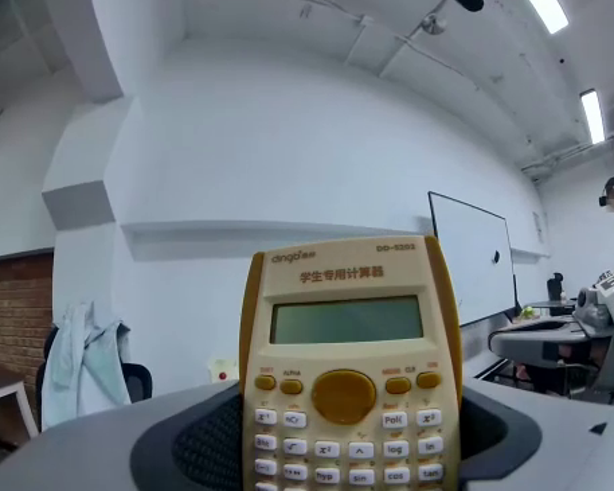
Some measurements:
Report the depth value at the yellow calculator located at (x=347, y=429). Answer in mm. Return JSON.
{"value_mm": 59}

In this image, which is closer: the spot at pixel (x=262, y=116) or the spot at pixel (x=409, y=101)? Return JSON.
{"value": "spot at pixel (x=262, y=116)"}

What's the straight distance from the spot at pixel (x=417, y=217) over to the spot at pixel (x=438, y=322)? Answer in mm. Return JSON.
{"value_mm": 1458}

Which is the far one, the spot at pixel (x=332, y=184) or the spot at pixel (x=438, y=322)? Return JSON.
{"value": "spot at pixel (x=332, y=184)"}

How far away from the viewer does the spot at pixel (x=477, y=160) sit? Answer in mm. Return JSON.
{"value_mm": 1878}

Which of the spot at pixel (x=417, y=217) and the spot at pixel (x=239, y=108) is at the front, depth-wise? Return JSON.
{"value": "spot at pixel (x=239, y=108)"}

how far the yellow calculator located at (x=347, y=429) from the spot at pixel (x=409, y=101)
Answer in mm. Return JSON.
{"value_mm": 2419}

